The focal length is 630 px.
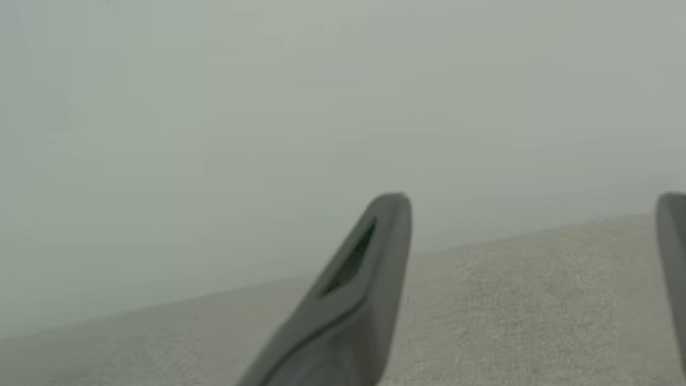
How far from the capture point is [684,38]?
1.746ft

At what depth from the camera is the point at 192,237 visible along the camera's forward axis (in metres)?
0.779

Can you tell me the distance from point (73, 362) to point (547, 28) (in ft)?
1.587

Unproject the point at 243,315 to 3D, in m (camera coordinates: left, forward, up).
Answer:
(0.072, 0.519, -0.093)

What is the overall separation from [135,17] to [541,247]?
0.466 meters

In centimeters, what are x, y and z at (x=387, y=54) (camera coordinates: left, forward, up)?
(-4.3, 62.5, 13.7)

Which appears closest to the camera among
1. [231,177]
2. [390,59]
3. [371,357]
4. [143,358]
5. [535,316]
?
[371,357]

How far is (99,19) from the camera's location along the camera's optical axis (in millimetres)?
697

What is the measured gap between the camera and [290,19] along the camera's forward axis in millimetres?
639

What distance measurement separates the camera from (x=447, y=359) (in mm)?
359

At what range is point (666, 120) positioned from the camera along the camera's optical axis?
0.569 meters

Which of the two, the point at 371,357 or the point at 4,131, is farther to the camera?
the point at 4,131

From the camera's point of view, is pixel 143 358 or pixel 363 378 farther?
pixel 143 358

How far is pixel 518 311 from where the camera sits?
0.376m

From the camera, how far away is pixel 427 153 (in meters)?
0.656

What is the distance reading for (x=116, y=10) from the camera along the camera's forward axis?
27.08 inches

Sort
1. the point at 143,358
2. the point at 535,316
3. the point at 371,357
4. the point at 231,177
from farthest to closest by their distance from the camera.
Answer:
the point at 231,177 > the point at 143,358 > the point at 535,316 > the point at 371,357

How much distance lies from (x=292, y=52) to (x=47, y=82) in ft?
0.870

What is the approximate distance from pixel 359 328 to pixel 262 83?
2.006ft

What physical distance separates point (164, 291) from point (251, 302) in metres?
0.310

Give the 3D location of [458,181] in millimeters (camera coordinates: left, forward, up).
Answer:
(-120, 660, 12)

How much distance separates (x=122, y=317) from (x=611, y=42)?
507 mm
